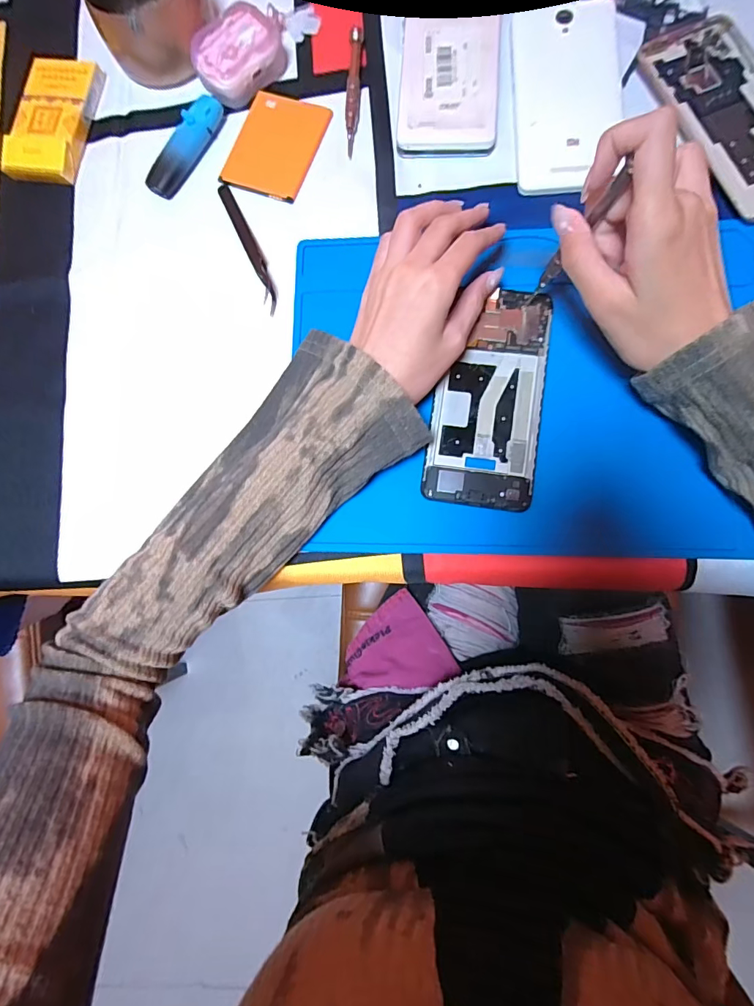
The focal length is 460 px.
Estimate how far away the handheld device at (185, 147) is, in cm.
35.8
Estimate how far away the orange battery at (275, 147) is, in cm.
35.6
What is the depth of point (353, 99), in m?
0.352
